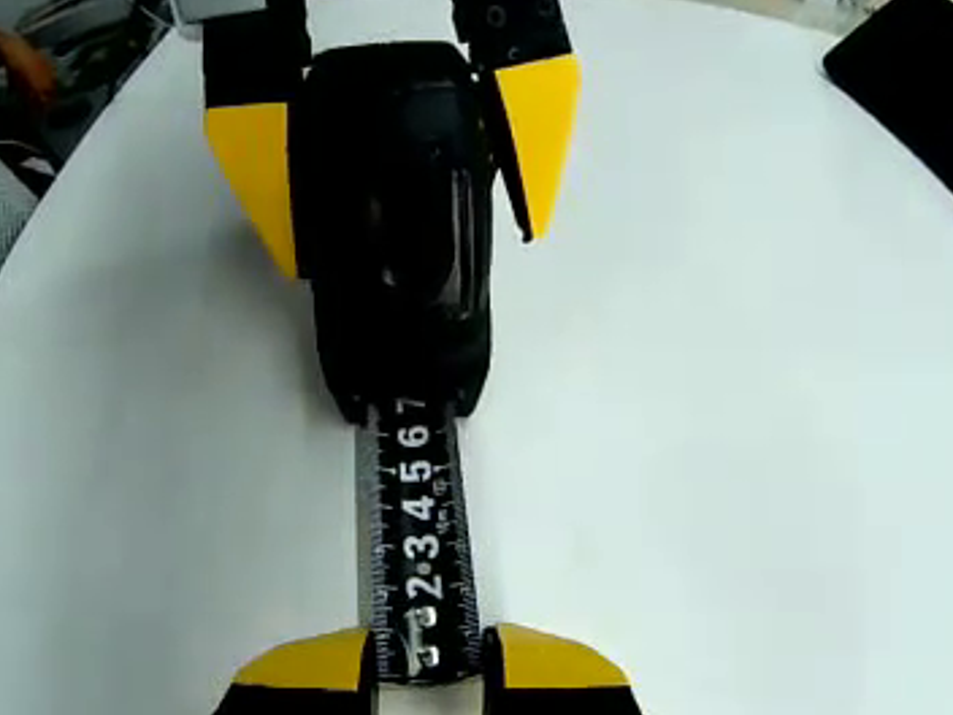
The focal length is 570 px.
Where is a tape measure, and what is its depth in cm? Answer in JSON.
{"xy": [420, 621], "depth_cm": 11.6}
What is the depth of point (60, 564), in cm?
13.8
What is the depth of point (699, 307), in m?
0.19
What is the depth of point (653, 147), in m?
0.26
